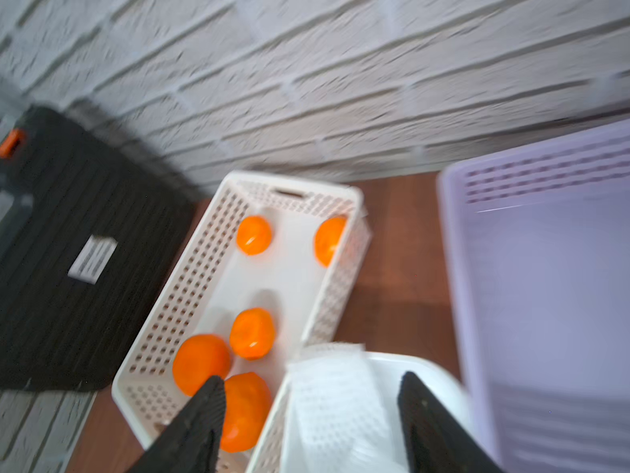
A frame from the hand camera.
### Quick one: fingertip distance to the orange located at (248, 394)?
Roughly 23.5 cm.

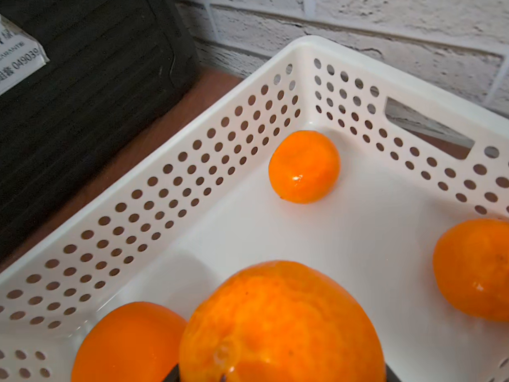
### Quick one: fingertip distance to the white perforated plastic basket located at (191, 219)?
Roughly 19.0 cm.

